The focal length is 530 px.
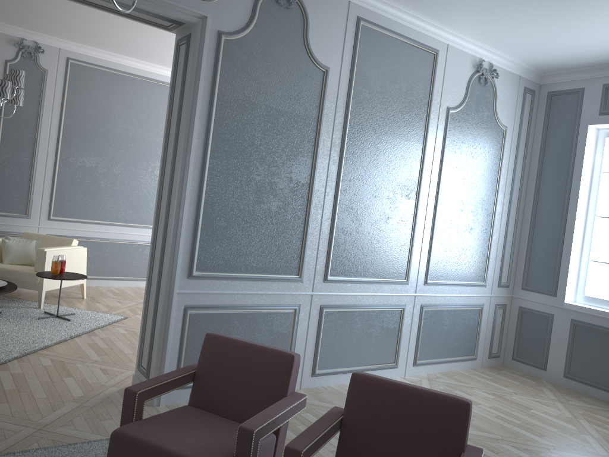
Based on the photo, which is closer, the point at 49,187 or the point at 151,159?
the point at 49,187

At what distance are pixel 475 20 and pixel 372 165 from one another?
51.1 inches

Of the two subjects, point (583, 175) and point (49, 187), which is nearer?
point (583, 175)

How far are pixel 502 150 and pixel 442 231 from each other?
3.32ft

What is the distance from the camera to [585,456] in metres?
3.07

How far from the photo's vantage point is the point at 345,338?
12.5 ft

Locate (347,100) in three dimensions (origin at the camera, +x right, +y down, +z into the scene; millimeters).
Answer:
(292, -813, 3623)

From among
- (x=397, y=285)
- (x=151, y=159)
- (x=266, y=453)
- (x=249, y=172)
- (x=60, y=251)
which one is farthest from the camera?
(x=151, y=159)

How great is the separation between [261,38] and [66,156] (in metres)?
3.73

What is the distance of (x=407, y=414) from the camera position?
1.90 m

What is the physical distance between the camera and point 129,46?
575cm

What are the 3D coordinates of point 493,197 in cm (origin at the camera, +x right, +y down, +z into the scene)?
(168, -19, 468)

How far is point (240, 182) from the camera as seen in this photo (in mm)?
3205

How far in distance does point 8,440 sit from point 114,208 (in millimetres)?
4195

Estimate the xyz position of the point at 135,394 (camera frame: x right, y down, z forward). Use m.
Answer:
(-0.63, 0.66, 1.98)

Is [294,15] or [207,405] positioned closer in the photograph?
[207,405]

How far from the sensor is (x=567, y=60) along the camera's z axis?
4.45 metres

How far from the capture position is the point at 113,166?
6300 mm

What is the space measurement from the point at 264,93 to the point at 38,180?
12.4ft

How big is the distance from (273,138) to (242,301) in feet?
3.41

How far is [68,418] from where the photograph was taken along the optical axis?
8.92 ft

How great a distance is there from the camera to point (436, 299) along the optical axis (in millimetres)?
4349

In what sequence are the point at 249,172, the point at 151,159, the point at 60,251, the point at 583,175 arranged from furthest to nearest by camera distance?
1. the point at 151,159
2. the point at 60,251
3. the point at 583,175
4. the point at 249,172
